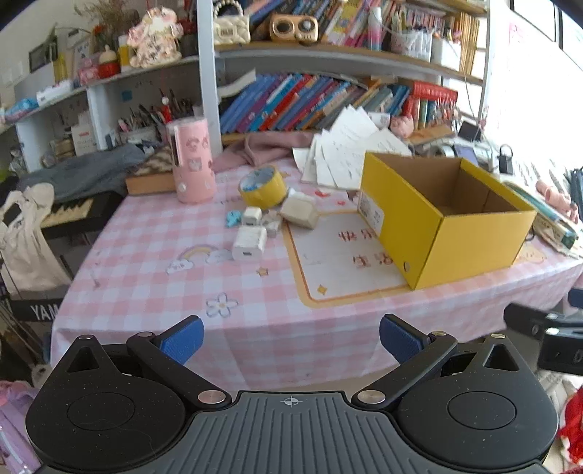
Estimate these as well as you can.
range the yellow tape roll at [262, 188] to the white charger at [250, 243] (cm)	12
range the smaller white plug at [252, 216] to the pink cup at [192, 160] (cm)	17
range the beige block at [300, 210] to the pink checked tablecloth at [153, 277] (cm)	25
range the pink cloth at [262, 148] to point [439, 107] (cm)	65
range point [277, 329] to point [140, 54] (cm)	75
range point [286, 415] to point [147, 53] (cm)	82
